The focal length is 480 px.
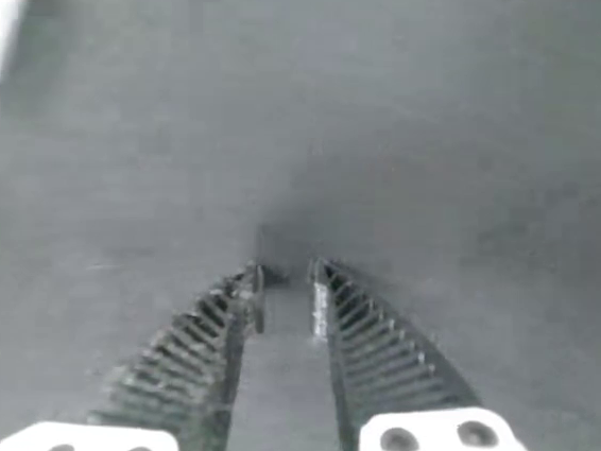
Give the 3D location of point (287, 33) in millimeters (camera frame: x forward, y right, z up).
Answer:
(103, -3, 41)

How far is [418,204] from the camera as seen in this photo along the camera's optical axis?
11.7cm

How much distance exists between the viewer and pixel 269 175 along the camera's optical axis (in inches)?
4.51

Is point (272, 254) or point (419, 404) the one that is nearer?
point (419, 404)

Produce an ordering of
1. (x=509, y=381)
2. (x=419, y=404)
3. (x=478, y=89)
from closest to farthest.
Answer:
1. (x=419, y=404)
2. (x=478, y=89)
3. (x=509, y=381)

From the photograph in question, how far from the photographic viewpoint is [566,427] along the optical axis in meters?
0.142

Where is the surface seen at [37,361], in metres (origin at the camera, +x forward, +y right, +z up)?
(0.136, -0.073, -0.038)

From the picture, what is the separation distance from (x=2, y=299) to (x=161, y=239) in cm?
4.8

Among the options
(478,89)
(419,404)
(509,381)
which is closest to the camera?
(419,404)

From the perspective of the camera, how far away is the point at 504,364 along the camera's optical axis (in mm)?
134

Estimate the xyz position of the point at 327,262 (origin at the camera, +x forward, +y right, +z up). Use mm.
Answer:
(120, 7, -9)

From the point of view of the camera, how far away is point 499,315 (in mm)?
128

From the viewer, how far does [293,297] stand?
12.7 centimetres

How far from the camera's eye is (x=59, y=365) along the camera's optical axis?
0.136m

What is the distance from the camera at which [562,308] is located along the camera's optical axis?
127 millimetres

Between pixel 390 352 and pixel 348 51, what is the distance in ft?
0.208

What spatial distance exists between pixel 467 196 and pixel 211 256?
6.5 cm

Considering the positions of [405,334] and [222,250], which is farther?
[222,250]

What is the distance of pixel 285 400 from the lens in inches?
5.48

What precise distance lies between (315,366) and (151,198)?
0.063 meters

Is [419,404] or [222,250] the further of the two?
[222,250]

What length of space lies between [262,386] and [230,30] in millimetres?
94

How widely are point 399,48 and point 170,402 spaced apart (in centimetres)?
8.4
